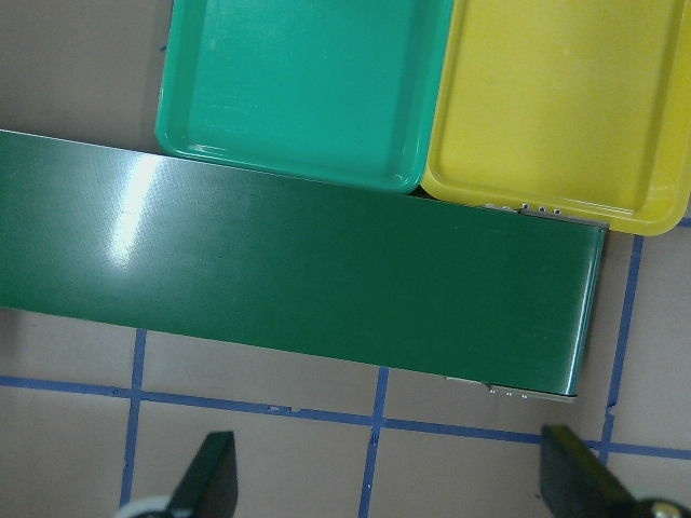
How far from the tips of my gripper is the green tray located at <308, 89> (metres)? Format: JSON -> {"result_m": 0.395}
